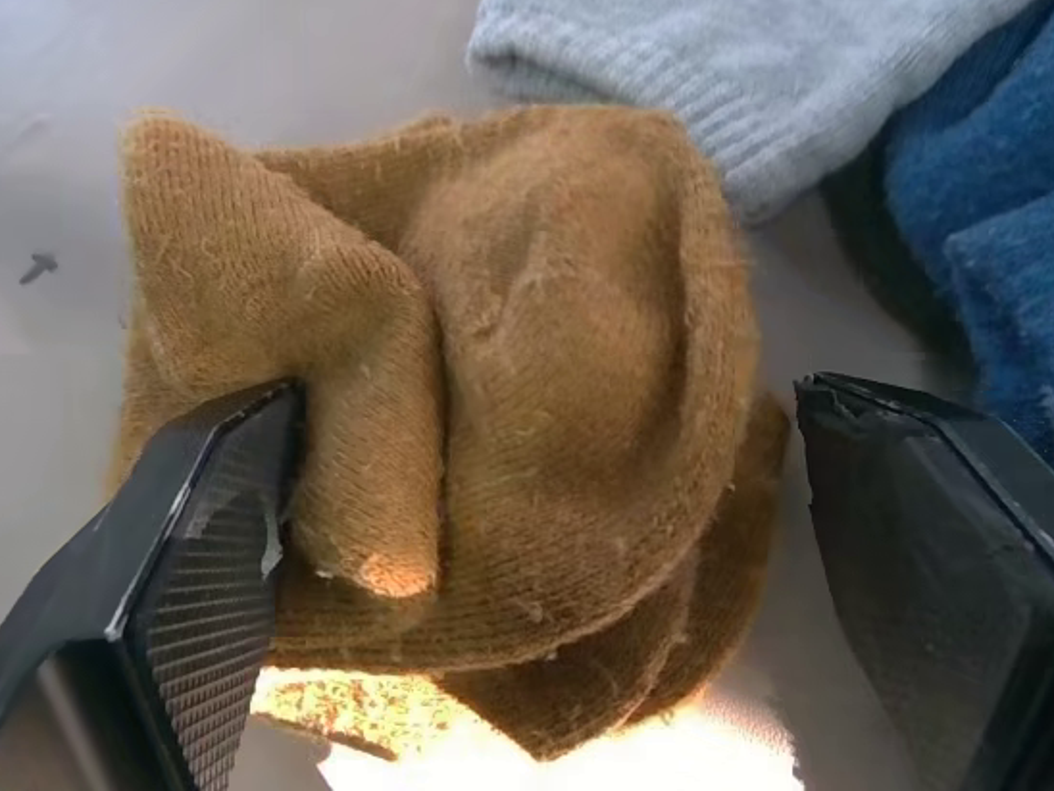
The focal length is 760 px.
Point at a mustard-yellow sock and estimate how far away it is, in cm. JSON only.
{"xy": [510, 389], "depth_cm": 8.0}
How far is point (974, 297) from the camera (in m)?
0.09
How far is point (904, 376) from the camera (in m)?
0.10
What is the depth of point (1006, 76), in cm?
9.8
